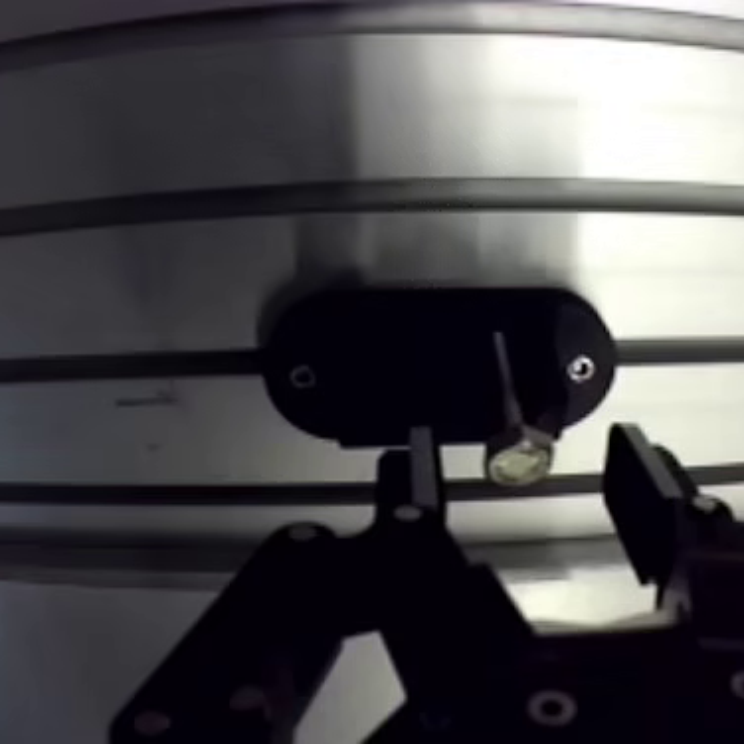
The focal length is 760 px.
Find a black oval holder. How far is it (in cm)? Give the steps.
Position in the image: (367, 367)
Edge pixels: (262, 369), (616, 369)
Span in pixels = 616 - 262 = 354 px
Physical span ≈ 10.3 cm
Depth = focal length × physical span / span in pixels = 760 × 10.3 / 354 = 22.1 cm
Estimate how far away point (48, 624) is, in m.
0.27
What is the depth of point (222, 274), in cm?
21.5
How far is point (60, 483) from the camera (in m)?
0.25
